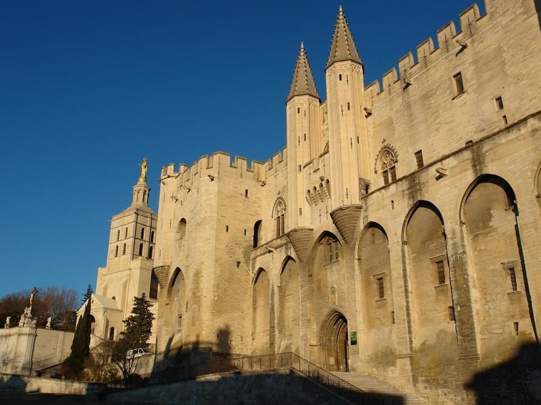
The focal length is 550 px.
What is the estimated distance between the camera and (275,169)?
34.4 meters

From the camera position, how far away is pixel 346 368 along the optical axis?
83.2 feet

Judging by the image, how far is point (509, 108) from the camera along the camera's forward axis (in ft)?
65.5

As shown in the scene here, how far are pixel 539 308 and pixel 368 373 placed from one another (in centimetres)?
791

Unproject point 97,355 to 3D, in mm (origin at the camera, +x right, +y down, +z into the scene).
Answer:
(-12368, 10971, 39378)

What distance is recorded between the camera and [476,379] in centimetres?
1767

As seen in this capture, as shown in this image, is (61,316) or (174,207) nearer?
(174,207)

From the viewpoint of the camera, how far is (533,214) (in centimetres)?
1678

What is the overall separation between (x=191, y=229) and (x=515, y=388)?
21.2 m

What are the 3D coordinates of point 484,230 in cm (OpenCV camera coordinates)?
(730, 95, 1884)

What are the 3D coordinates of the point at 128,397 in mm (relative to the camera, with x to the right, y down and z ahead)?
(-7279, 9989, 28140)

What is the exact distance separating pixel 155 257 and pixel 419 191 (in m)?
20.8

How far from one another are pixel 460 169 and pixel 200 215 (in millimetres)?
17194

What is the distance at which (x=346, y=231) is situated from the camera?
24.6 meters

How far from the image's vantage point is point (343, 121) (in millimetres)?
26195

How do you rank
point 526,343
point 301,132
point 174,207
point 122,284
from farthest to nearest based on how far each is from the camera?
point 122,284
point 174,207
point 301,132
point 526,343

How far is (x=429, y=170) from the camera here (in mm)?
21170

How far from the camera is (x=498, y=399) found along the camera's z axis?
16.8 metres

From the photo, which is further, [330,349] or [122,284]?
[122,284]

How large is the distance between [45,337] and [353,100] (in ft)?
113

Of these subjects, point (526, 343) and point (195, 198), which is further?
point (195, 198)

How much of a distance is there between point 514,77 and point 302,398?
13844 millimetres

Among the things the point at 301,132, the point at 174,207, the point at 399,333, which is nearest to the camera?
the point at 399,333
